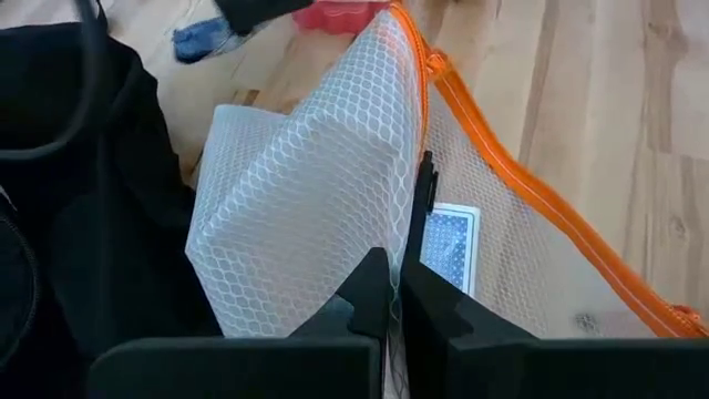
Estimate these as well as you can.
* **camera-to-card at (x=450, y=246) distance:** 9.5 inches
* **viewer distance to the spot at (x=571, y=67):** 12.0 inches
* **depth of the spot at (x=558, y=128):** 10.9 inches
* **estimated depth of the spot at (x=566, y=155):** 10.5 inches
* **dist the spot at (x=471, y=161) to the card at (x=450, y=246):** 2.8 inches
